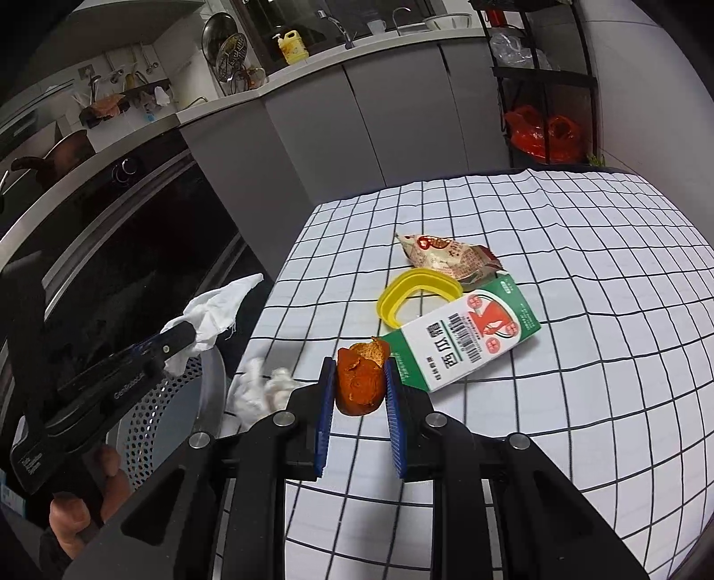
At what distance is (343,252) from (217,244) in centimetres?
45.7

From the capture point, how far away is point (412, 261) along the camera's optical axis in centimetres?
28.6

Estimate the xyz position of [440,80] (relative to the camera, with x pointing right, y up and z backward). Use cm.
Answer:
(28.8, 79.2, -69.4)

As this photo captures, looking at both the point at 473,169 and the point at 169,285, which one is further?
the point at 473,169

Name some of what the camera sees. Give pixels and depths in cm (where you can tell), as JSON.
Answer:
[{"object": "checked tablecloth", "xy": [558, 402], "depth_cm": 14.9}, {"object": "snack wrapper", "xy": [446, 254], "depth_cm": 27.4}, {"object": "small tissue wad", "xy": [263, 388]}, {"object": "yellow plastic ring", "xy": [417, 295]}, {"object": "basket", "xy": [179, 402], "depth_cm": 38.1}]

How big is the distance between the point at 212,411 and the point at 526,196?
474mm

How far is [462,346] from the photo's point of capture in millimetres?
178

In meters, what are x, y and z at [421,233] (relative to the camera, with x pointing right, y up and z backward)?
(0.081, 0.091, -0.336)

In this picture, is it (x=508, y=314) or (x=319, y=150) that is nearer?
(x=508, y=314)

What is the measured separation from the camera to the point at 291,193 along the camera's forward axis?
40.22 inches

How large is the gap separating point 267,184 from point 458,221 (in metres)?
0.776

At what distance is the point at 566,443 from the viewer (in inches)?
5.00

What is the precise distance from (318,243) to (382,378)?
12.81 inches

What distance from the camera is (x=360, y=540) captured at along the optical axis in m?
0.133

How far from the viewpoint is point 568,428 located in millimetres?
132

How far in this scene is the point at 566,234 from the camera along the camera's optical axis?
9.80 inches

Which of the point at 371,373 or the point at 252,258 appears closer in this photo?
the point at 371,373

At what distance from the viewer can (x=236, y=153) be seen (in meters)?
0.710
